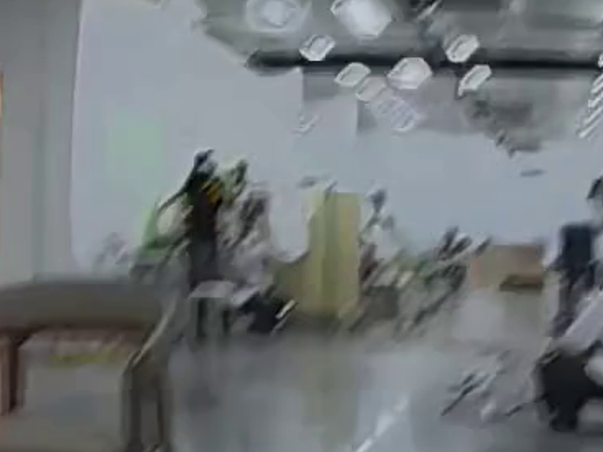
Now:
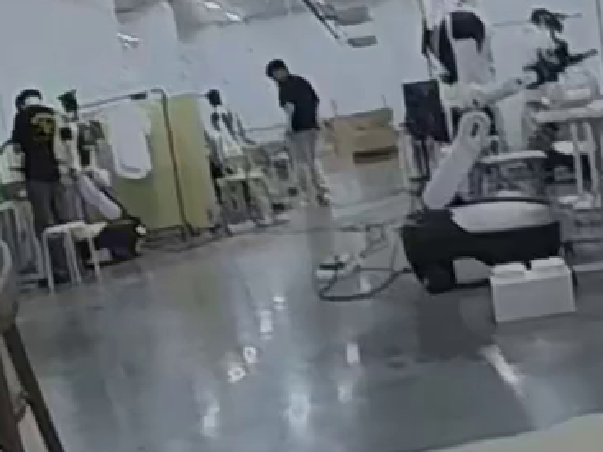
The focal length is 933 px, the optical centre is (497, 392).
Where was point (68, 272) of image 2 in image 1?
[208, 332]
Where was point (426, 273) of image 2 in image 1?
[552, 411]
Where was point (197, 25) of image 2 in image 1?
[376, 125]
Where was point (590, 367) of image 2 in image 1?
out of view
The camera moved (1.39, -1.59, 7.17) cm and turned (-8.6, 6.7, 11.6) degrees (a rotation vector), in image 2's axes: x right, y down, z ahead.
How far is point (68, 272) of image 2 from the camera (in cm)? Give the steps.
Match in image 1: (208, 332)
Lens distortion: too large to triangulate
Depth by eye ≈ 654.6 cm
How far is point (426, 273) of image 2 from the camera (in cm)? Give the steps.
Match in image 1: (552, 411)
Lens distortion: small
With the camera's turn undone = (552, 411) rotated by (8.6, -6.7, -11.6) degrees = (432, 271)
Disparity in x = 432 − 426 = 6 px, too small to triangulate
Depth by eye ≈ 417.0 cm
